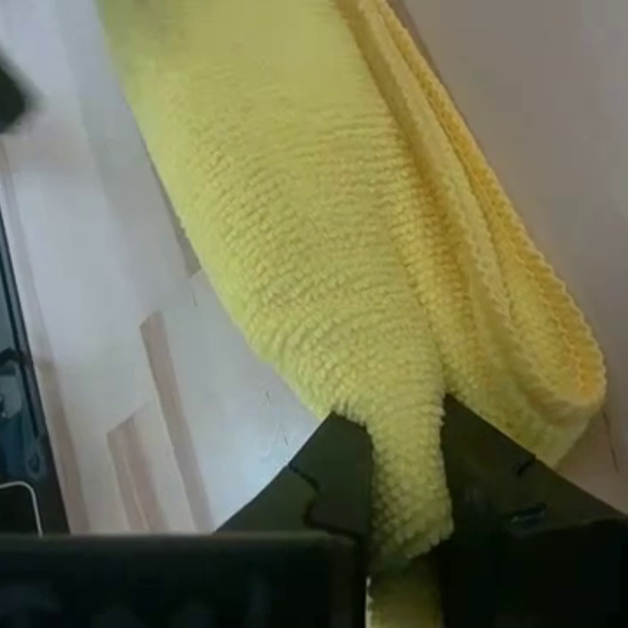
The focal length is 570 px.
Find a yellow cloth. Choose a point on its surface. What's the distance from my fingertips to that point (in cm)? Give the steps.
Where the fingertips would meet: at (378, 413), depth ~ 10.9 cm
Yellow cloth: at (388, 285), depth ~ 10.0 cm
Forward = object depth - fingertip depth = 10.0 - 10.9 = -0.9 cm
Right of the fingertips ~ 0.1 cm
Down from the fingertips ~ -2.4 cm
Distance = sqrt(forward**2 + right**2 + down**2) = sqrt((-0.9)**2 + 0.1**2 + (-2.4)**2) = 2.6 cm
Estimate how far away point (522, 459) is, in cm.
7.5
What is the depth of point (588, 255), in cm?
9.9
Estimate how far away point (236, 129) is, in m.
0.112
